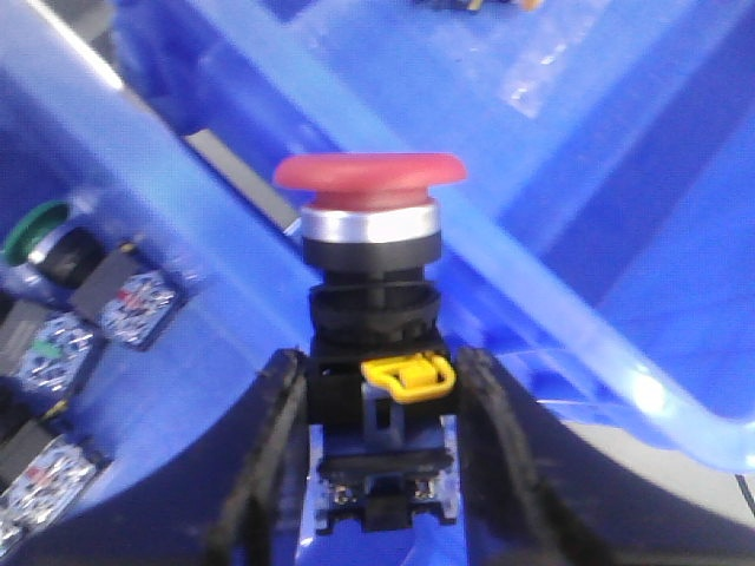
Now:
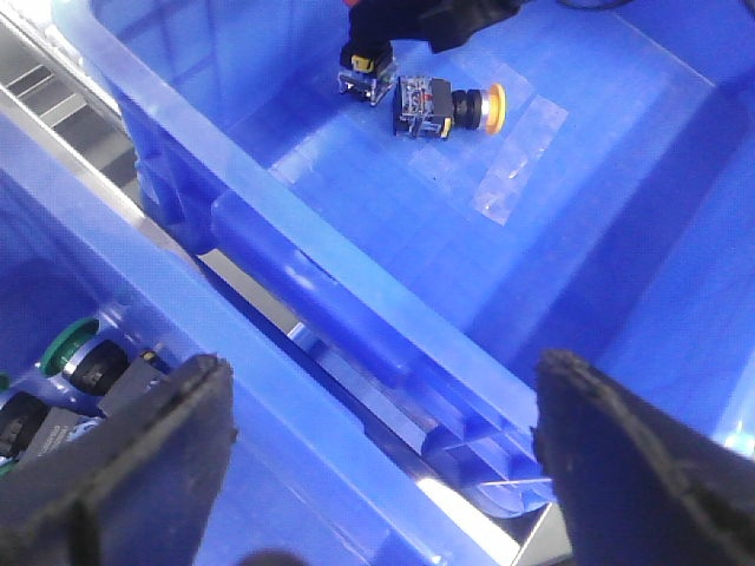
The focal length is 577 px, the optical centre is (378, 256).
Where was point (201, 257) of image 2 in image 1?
[189, 139]
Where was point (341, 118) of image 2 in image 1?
out of view
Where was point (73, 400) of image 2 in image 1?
[43, 292]
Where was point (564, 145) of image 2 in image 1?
[607, 29]
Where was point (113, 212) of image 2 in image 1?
[73, 60]
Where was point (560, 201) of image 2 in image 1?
[598, 94]
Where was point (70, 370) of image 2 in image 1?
[37, 259]
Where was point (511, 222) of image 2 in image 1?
[541, 115]
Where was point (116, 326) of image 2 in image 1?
[89, 212]
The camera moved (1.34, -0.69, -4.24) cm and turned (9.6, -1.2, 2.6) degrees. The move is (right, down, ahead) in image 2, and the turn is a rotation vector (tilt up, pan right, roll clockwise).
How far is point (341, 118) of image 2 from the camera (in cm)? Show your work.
Same point in image 1: out of view, so can't triangulate
Depth ≈ 43.9 cm
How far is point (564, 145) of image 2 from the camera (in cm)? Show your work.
Same point in image 1: (607, 29)
Lens distortion: small
Without the rotation = (607, 29) rotated by (-9.6, 1.2, -2.6) degrees = (601, 124)
Disparity in x = 601 - 564 = 37 px
Pixels from centre = 601 - 378 = 223 px
Depth = (focal length · move right - pixels from centre · move ahead) / disparity = (577 · 1.34 - 223 · (-4.24)) / 37 = (773.18 - (-945.52)) / 37 = 1718.7 / 37 = 46.5 cm
